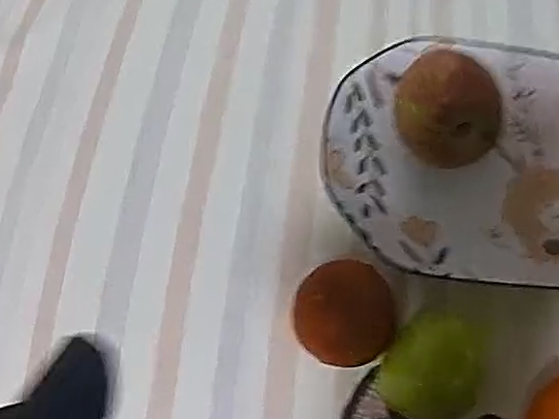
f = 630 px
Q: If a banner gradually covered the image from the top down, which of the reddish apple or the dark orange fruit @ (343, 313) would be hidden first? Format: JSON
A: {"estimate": "the reddish apple"}
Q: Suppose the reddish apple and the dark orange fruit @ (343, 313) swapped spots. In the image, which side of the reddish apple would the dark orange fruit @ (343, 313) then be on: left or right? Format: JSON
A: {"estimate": "right"}
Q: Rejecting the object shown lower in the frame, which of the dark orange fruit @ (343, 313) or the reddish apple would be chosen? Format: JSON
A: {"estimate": "the reddish apple"}
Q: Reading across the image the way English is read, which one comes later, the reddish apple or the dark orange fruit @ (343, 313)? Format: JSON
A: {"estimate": "the reddish apple"}
